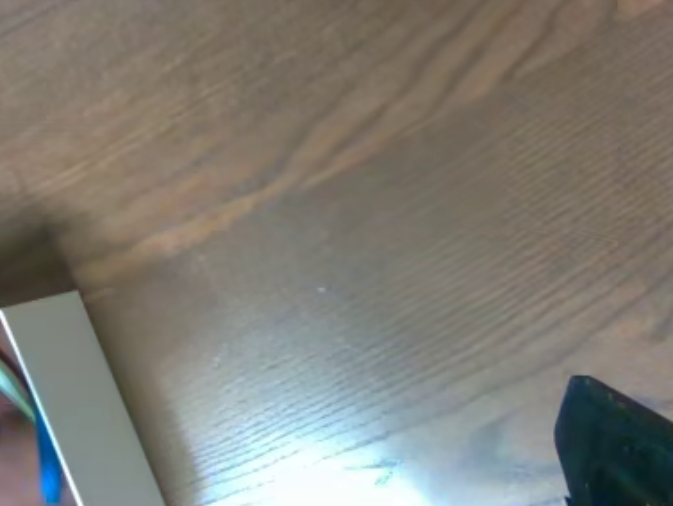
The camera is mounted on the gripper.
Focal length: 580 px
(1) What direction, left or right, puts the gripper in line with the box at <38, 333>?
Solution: left
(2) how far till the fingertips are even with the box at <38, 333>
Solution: 199 millimetres
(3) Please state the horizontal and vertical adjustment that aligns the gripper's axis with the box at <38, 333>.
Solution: left: 134 millimetres, down: 133 millimetres
